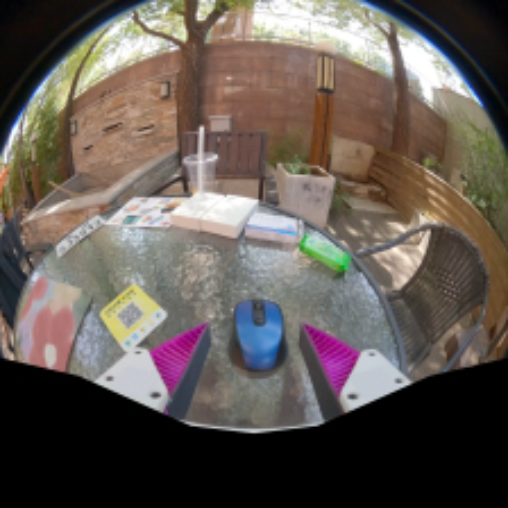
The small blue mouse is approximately 4 cm in width.
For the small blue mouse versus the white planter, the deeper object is the white planter.
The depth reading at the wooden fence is 194 cm.
